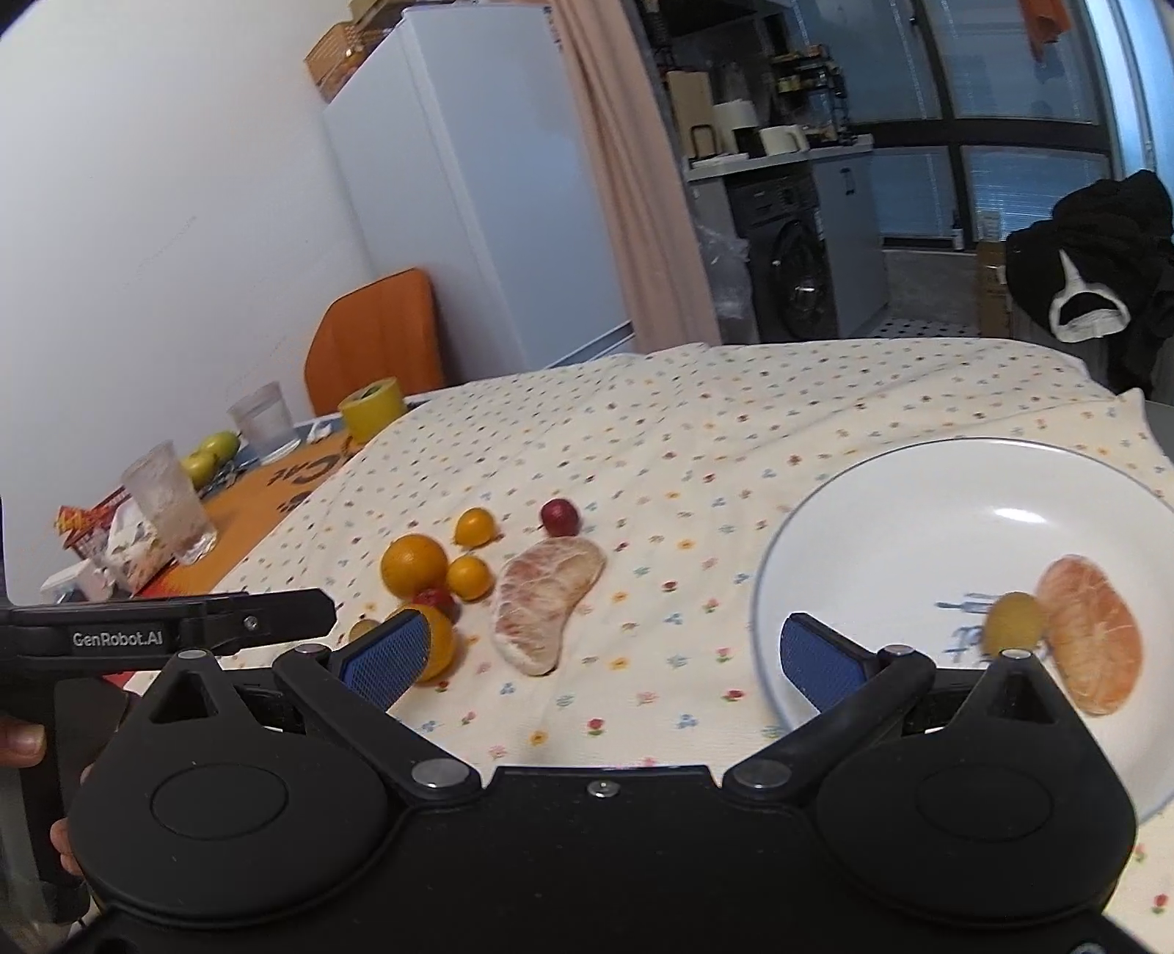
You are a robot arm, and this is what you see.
1. Sweeping your eyes across from the left edge, would the plate at (902, 548) be seen after or before the midpoint?
After.
2. Going by the picture, should the yellow tape roll be shifted right or left to make it less off-centre?
Right.
3. Scanning upward from the bottom edge of the image, which of the peeled pomelo segment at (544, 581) or the yellow tape roll do you hit last?
The yellow tape roll.
4. If two balls were rolled at equal speed straight from the camera, one to the peeled pomelo segment and one to the yellow tape roll, which object would be hit later, the peeled pomelo segment or the yellow tape roll?
The yellow tape roll.
5. If this photo were flipped left-to-right, on which side would the yellow tape roll appear, right or left?
Right.
